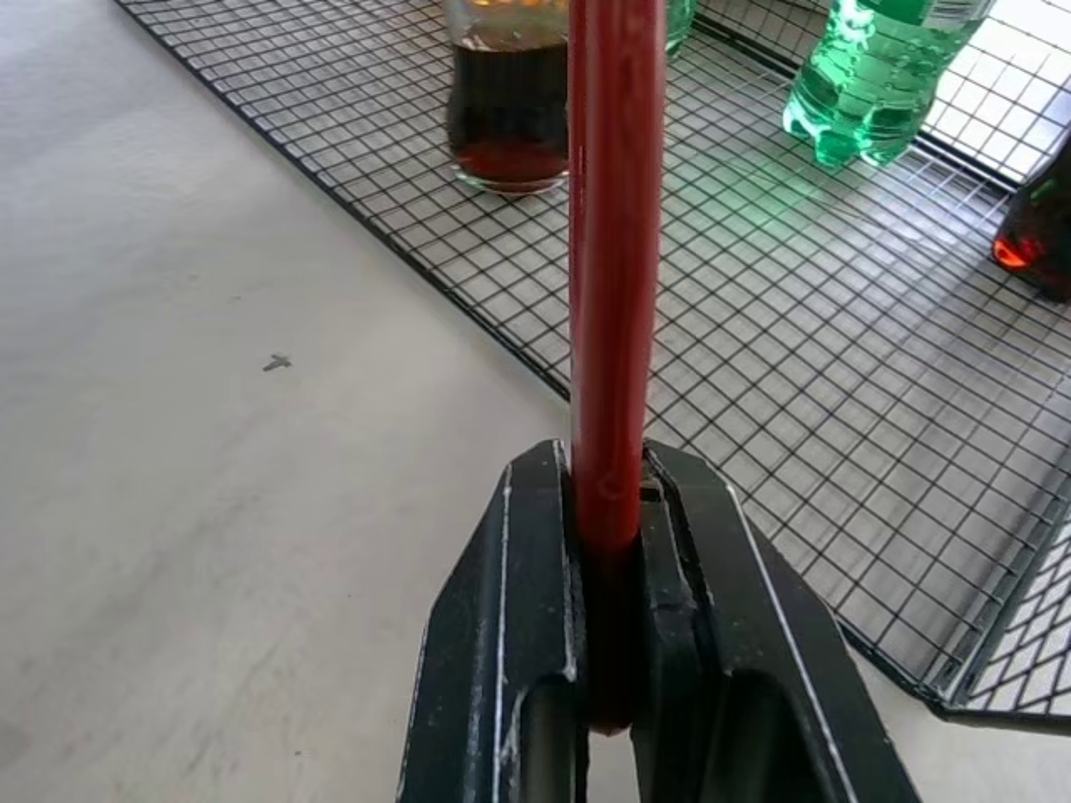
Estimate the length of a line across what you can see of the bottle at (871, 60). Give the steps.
Actual size ≈ 5.0 cm
Opposite edges: (826, 34), (933, 97)
Size in the image = √((933 − 826)² + (97 − 34)²) = 124 px
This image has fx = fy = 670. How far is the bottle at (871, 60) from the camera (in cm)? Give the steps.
Depth = focal length × actual size / size in the image = 670 × 5.0 / 124 = 27.0 cm
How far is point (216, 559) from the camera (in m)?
0.170
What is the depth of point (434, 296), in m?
0.230
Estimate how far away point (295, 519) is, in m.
0.179
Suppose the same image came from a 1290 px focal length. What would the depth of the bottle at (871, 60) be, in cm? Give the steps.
Depth = focal length × actual size / size in the image = 1290 × 5.0 / 124 = 52.0 cm
